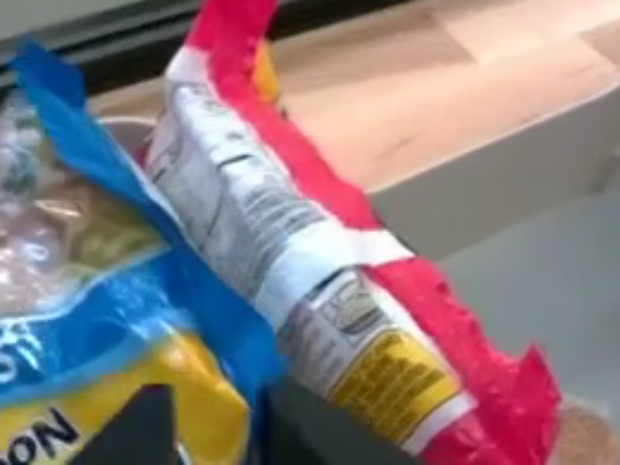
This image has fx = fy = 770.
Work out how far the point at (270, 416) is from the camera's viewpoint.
around 9.6 cm
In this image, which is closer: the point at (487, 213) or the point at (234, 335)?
the point at (234, 335)
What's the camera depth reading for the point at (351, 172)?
around 32.0 cm
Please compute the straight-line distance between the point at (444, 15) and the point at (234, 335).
around 30.5 cm
